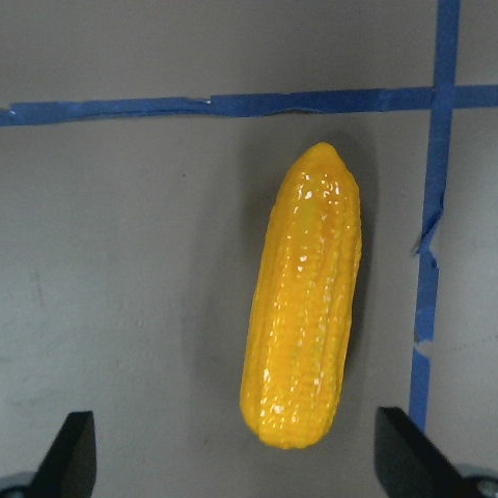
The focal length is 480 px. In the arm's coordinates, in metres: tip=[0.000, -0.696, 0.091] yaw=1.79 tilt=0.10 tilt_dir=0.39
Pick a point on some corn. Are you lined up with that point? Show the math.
Corn: at (310, 259)
Spot straight below the gripper: (217, 335)
Offset right in the picture: about 0.036 m
Offset up in the picture: about 0.046 m
Picture right, in the arm's axes = (cos(yaw), sin(yaw)) = (cos(1.79), sin(1.79)) = (-0.217, 0.976)
Picture up, in the arm's axes = (-sin(yaw), cos(yaw)) = (-0.976, -0.217)
Move = offset right * picture right + offset up * picture up = 0.036 * (-0.217, 0.976) + 0.046 * (-0.976, -0.217) = (-0.053, 0.025) m
Goal = tip + move = (0.000, -0.696) + (-0.053, 0.025) = (-0.053, -0.671) m
Distance to move = sqrt((-0.053)^2 + 0.025^2) = 0.059 m
Lined up (within 0.02 m)? 0.059 >= 0.02, so no
